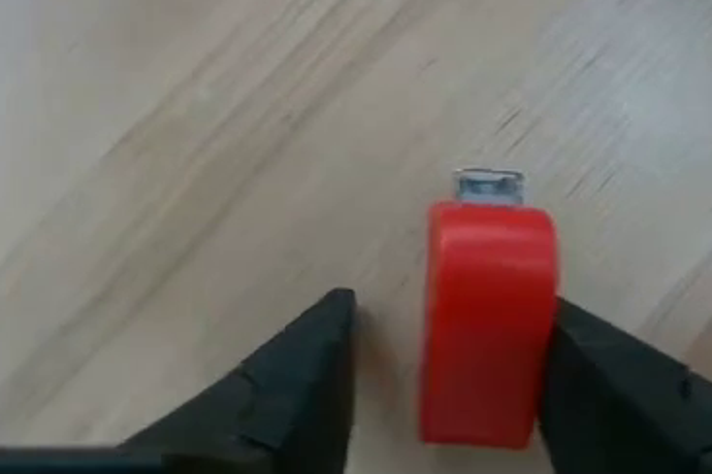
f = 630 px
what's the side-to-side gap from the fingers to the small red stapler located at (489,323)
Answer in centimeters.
Right by 0.5 cm.
